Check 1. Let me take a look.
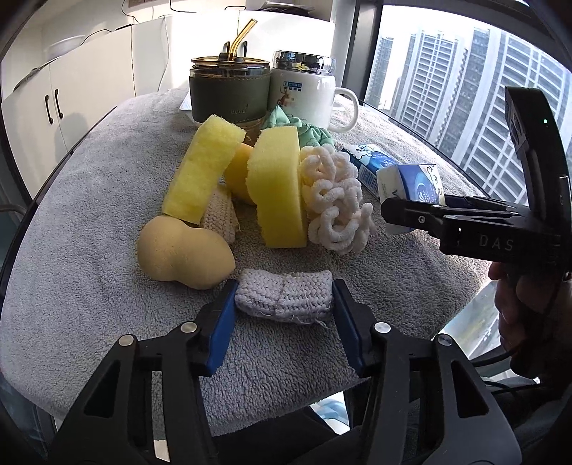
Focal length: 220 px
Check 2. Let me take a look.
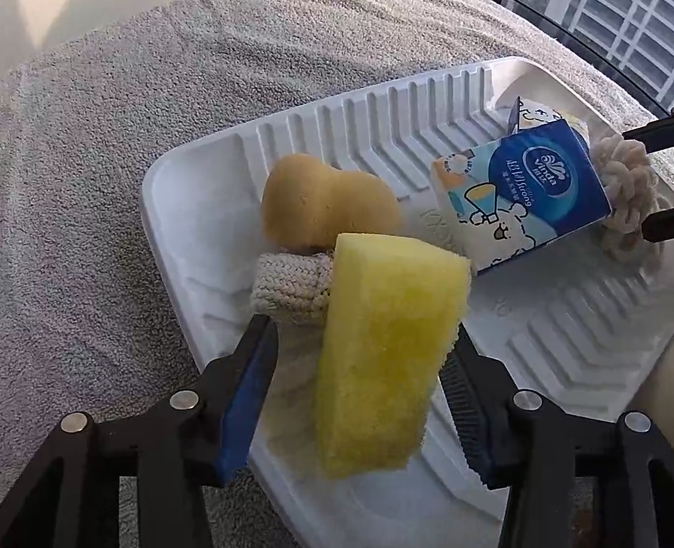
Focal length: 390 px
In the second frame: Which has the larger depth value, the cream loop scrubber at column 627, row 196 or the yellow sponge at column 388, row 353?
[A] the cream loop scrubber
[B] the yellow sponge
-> A
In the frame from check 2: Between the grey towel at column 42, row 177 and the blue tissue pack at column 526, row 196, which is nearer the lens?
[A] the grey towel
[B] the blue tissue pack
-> B
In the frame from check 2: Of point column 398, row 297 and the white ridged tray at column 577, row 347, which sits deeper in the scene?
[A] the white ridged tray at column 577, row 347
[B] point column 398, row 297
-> A
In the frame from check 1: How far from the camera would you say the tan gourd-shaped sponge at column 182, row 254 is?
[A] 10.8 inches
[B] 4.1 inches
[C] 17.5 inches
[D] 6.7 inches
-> B
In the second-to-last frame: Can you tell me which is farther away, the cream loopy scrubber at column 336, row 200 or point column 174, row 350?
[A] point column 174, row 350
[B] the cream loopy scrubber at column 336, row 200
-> B
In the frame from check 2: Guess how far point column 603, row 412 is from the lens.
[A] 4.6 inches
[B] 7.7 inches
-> A
